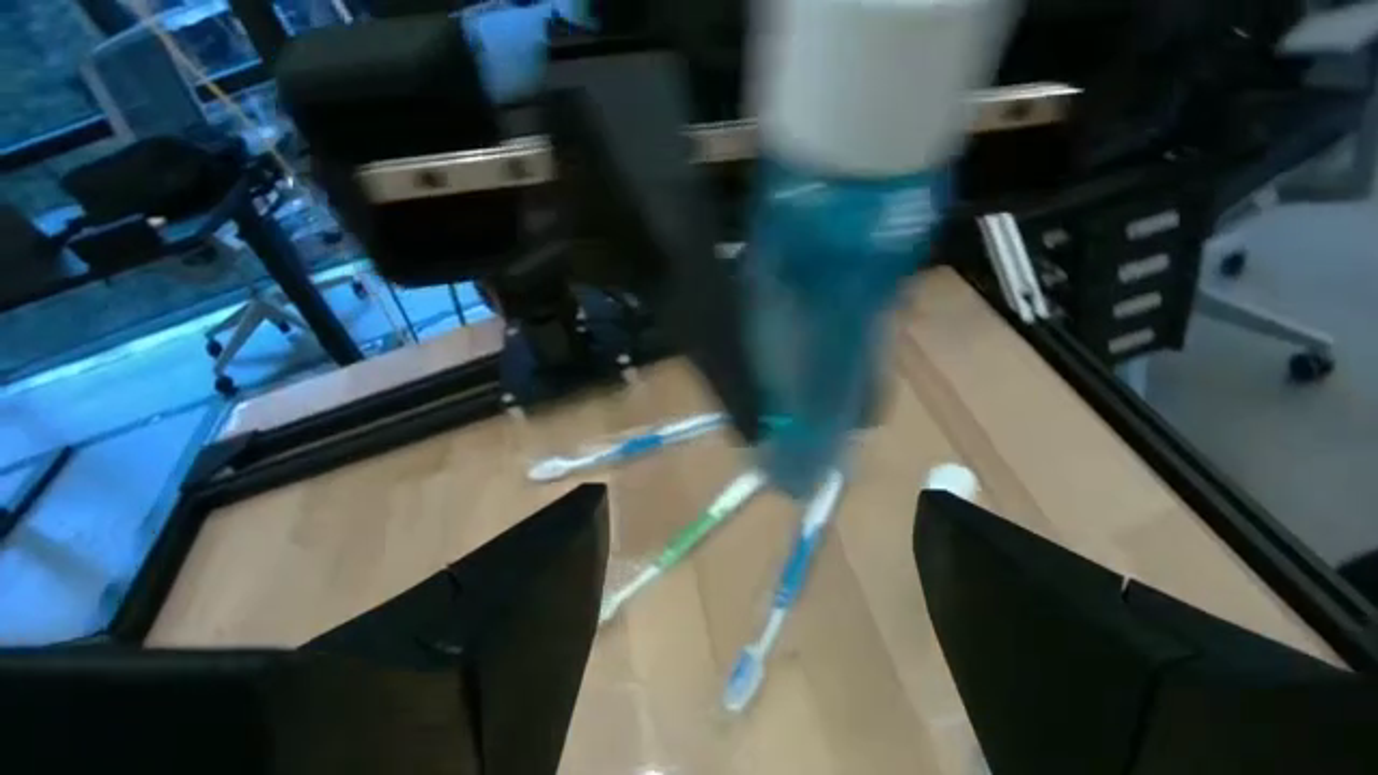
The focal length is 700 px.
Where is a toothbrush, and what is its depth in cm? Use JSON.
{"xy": [748, 670], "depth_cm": 37.7}
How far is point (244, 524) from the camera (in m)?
0.613
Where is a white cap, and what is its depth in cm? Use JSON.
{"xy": [873, 63], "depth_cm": 6.6}
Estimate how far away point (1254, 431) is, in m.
1.338
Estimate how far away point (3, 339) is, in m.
3.091
